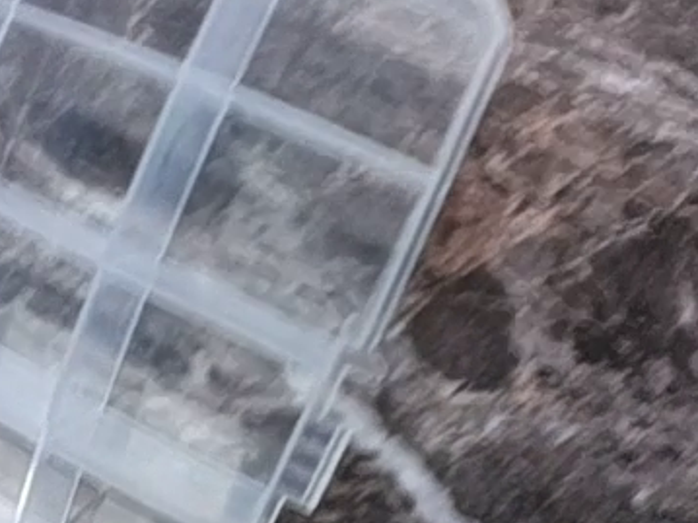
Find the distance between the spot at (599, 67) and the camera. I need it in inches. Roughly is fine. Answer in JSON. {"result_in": 4}
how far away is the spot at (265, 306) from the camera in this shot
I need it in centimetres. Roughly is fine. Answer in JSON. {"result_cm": 9}
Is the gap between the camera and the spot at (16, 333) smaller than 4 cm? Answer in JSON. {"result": false}
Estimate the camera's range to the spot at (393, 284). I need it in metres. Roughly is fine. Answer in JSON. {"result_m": 0.09}
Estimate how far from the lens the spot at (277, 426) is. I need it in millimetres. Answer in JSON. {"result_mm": 94}
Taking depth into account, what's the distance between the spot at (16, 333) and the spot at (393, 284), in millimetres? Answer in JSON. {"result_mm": 60}
